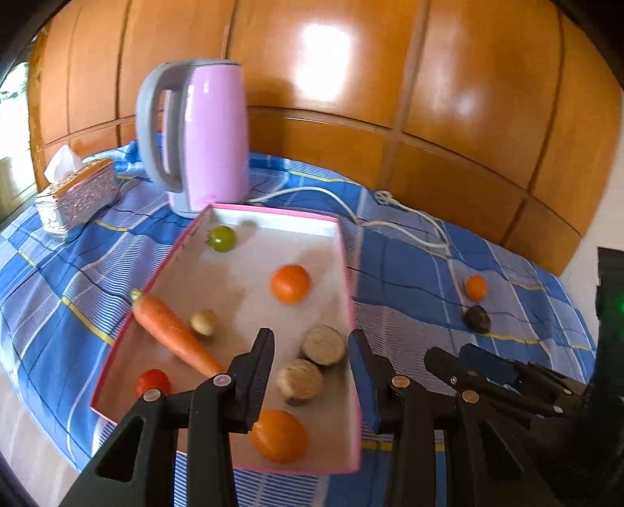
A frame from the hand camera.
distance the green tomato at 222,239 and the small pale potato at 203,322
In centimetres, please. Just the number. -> 11.5
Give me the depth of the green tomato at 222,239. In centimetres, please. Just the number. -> 25.8
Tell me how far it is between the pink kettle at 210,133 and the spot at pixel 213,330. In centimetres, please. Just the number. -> 24.6
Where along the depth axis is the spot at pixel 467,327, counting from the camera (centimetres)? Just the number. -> 25.2
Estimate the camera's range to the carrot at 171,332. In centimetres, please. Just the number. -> 15.4
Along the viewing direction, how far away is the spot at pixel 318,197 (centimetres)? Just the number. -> 42.3
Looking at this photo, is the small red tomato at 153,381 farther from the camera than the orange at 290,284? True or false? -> false
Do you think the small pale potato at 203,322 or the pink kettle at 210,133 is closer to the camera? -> small pale potato
